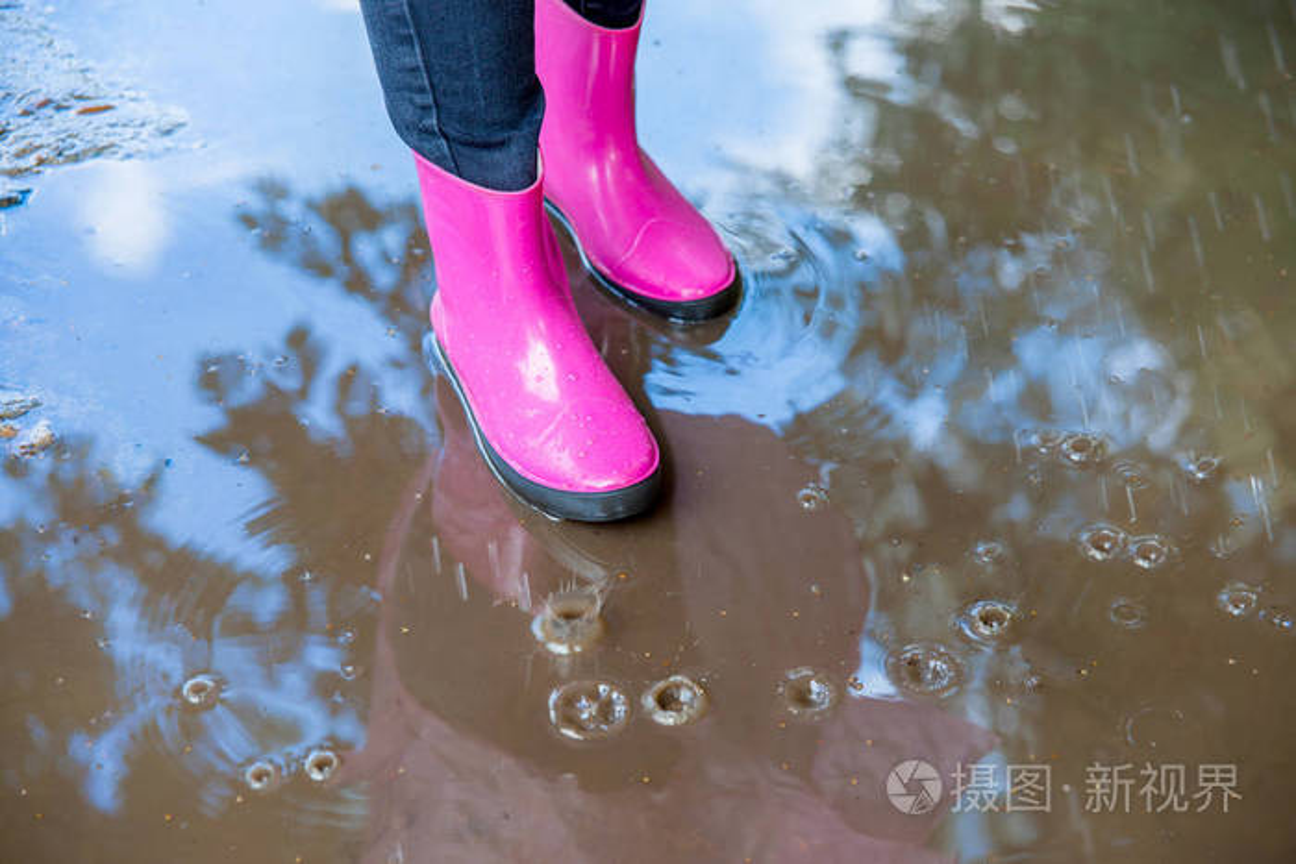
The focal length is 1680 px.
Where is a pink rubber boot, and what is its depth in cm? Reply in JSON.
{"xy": [530, 357], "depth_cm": 106.7}
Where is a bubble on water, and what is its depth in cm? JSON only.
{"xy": [589, 709], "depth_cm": 93.9}
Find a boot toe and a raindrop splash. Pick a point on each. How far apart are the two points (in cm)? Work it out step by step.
Boot toe: at (589, 448), depth ≈ 103.7 cm
Raindrop splash: at (924, 668), depth ≈ 96.0 cm
Offset across the image ≈ 23.1 cm
Depth offset = 103.7 - 96.0 = 7.7 cm
Total distance = sqrt(offset across the image^2 + depth offset^2) = sqrt(23.1^2 + 7.7^2) = 24.3 cm
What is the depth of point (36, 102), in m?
1.36
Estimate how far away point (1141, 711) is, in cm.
94.1
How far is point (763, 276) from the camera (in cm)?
122.3
